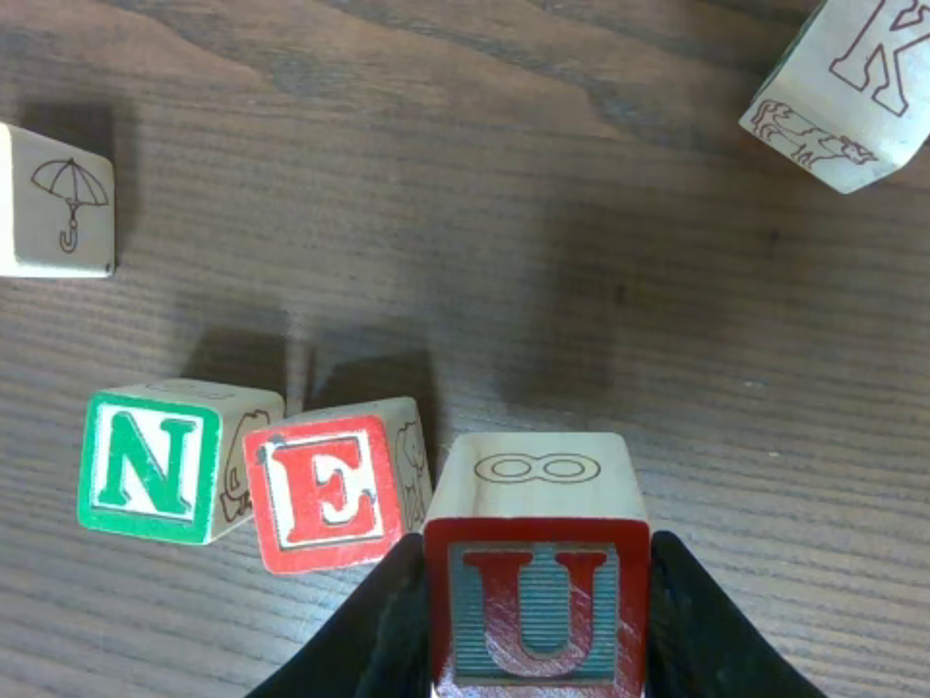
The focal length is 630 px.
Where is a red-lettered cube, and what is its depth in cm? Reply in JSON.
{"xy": [338, 468], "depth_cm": 12.7}
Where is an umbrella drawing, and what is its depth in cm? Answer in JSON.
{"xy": [62, 177], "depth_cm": 14.1}
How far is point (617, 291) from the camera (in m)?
0.151
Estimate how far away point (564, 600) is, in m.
0.084
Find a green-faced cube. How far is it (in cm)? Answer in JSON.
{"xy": [165, 483], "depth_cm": 12.9}
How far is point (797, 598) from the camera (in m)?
0.152
